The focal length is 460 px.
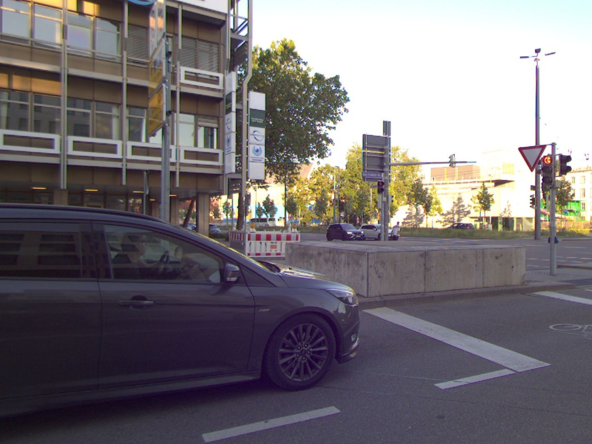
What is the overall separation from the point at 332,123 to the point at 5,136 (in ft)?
67.6

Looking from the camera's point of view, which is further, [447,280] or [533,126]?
[533,126]

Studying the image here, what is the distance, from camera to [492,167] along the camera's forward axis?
7408 cm

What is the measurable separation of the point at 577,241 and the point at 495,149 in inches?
2034

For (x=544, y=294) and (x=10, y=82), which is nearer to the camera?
(x=544, y=294)

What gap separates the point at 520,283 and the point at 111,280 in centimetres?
771

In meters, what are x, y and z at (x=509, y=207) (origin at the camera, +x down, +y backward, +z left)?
(-2.35, -74.06, -36.55)

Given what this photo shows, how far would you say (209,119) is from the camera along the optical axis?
86.5 feet

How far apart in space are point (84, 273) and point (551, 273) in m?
11.3

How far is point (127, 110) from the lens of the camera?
26.3 meters

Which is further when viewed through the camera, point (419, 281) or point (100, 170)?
point (100, 170)

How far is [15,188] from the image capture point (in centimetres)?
2840

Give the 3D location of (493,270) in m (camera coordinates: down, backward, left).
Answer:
(0.93, -8.70, -3.94)

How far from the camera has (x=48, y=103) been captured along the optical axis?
2299 cm

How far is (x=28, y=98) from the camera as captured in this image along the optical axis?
887 inches

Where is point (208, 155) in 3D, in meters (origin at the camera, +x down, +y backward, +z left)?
(-3.58, -26.26, 4.80)

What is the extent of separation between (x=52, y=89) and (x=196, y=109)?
21.9 ft

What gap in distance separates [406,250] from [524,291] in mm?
2572

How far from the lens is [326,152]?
34.5 meters

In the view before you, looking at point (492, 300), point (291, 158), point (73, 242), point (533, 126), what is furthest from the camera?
point (291, 158)

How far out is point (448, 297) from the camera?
774 centimetres

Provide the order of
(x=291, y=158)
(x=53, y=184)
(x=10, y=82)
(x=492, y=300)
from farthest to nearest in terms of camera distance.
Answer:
(x=291, y=158), (x=53, y=184), (x=10, y=82), (x=492, y=300)

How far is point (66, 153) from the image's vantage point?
23.2 meters
